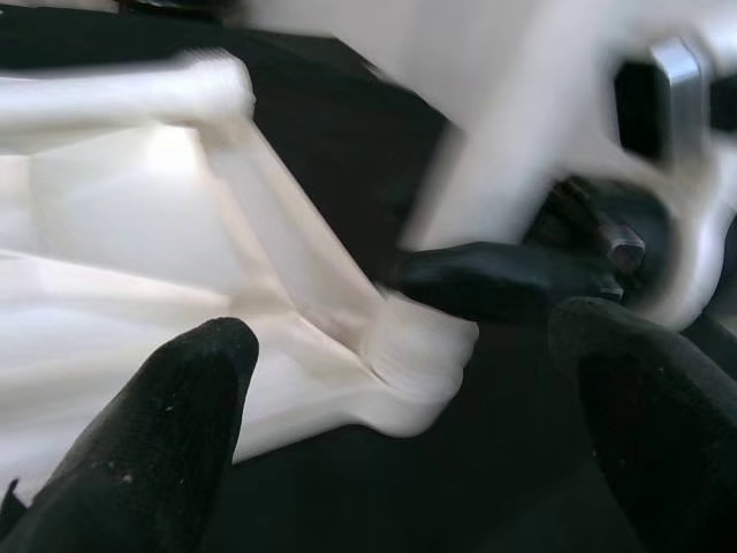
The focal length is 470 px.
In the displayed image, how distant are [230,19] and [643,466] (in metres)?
0.962

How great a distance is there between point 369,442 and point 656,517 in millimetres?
169

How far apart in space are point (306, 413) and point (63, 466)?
16.0 centimetres

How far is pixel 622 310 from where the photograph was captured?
0.084m

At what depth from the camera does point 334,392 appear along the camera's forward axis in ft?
0.711

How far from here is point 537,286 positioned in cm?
13.9

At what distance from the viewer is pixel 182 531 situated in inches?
2.45

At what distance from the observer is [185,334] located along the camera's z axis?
0.279 ft

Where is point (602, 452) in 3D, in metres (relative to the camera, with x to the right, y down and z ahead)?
(0.040, 0.030, 0.079)

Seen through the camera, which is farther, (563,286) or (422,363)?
(422,363)

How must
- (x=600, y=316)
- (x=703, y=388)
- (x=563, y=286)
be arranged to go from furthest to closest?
(x=563, y=286) > (x=600, y=316) > (x=703, y=388)

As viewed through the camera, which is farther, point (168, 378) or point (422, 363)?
point (422, 363)

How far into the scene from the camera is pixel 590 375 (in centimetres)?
8.3

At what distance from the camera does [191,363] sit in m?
0.071

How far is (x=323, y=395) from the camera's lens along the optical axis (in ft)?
0.705

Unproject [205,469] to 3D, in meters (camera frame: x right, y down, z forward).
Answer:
(-0.025, 0.029, 0.070)

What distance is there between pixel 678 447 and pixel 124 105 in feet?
0.929

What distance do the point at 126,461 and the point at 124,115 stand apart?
0.251m

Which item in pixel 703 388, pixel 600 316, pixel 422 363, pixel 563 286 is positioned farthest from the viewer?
pixel 422 363

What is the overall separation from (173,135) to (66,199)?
7.4 centimetres

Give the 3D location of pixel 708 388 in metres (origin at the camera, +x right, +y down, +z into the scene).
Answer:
(0.045, 0.015, 0.061)

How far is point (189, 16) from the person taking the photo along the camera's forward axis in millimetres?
798

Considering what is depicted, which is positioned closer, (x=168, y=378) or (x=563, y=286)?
(x=168, y=378)
